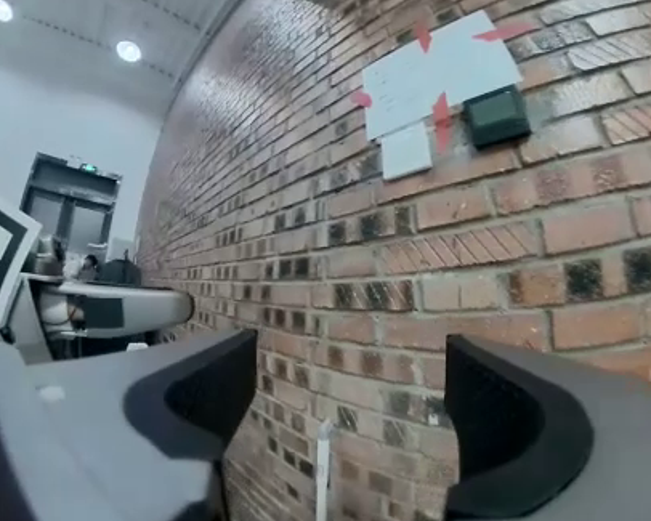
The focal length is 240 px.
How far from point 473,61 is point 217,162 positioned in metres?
1.088

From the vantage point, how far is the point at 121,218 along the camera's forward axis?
4.016 metres

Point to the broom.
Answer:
(321, 499)

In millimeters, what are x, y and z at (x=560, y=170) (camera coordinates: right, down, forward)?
(294, -101, 210)

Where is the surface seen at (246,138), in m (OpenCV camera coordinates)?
(-0.317, -0.462, 0.847)

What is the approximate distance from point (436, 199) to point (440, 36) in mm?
346

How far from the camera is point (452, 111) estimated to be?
0.311 metres

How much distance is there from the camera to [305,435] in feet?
1.655

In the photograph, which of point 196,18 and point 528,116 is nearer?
point 528,116

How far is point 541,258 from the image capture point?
234 millimetres

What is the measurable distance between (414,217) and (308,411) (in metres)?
0.456

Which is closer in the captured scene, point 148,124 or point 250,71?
point 250,71

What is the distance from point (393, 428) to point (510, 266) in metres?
0.313

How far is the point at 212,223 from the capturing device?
96.7 centimetres

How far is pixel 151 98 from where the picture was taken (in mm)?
4045

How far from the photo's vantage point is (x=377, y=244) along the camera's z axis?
407 millimetres

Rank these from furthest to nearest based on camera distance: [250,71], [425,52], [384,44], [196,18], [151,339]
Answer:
[196,18] → [151,339] → [250,71] → [384,44] → [425,52]

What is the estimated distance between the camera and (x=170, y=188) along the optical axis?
6.030 ft
